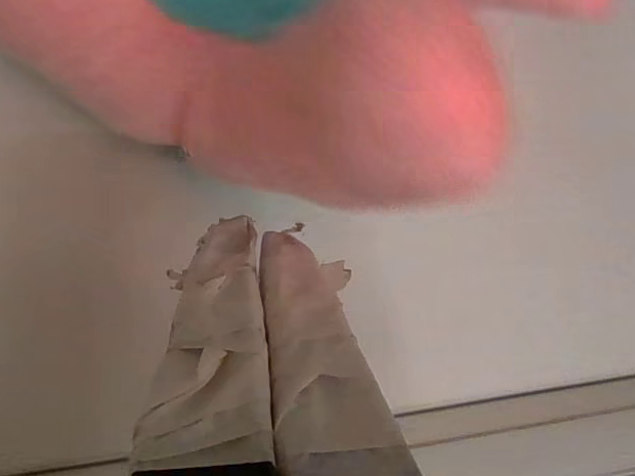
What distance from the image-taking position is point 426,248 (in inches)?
9.80

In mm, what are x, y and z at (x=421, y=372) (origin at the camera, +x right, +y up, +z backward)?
(34, -45, -232)

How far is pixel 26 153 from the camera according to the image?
201mm

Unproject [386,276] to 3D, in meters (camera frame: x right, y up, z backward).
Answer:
(0.023, -0.014, -0.239)

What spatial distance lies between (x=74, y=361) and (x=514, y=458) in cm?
15.1

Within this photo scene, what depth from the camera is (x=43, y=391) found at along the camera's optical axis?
0.596 feet

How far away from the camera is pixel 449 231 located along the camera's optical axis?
255 millimetres

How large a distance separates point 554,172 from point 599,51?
2.68 inches

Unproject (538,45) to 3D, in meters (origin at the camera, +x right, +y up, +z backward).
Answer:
(0.088, 0.079, -0.301)

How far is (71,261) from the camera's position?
0.641 ft

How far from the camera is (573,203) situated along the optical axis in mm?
279

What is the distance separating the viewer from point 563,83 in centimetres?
29.9

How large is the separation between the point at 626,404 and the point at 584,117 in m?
0.115

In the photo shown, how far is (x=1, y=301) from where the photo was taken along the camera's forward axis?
0.185 m

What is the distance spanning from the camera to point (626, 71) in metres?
0.314

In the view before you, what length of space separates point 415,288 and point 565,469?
0.080 meters
